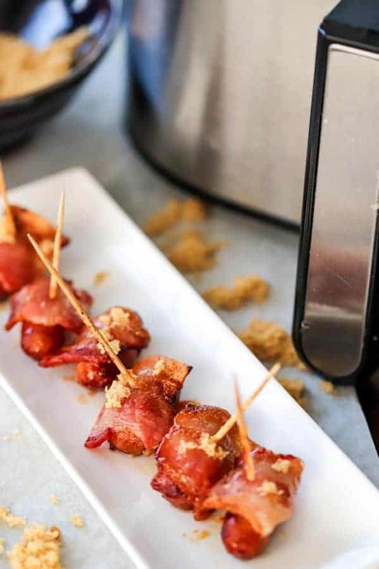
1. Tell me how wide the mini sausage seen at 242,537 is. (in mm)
About 13 mm.
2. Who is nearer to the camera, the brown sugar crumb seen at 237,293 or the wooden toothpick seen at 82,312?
The wooden toothpick.
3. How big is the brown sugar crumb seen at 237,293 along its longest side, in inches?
About 0.9 in.
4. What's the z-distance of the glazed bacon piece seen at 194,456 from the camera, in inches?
About 16.3 in.
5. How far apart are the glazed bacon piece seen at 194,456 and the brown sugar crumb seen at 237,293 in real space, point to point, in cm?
About 10.8 cm.
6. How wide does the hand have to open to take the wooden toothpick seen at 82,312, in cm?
About 0.2 cm.
